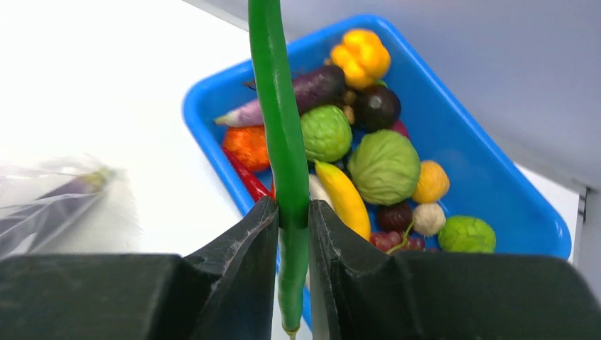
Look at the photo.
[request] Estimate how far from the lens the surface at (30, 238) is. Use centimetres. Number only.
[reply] 37.7
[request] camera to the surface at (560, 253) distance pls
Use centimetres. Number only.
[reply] 32.9
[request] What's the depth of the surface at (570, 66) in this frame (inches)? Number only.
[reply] 15.1
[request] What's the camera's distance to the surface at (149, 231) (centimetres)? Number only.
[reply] 40.5
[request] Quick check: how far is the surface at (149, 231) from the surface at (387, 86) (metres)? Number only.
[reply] 0.394
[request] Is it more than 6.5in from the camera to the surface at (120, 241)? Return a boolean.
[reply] true
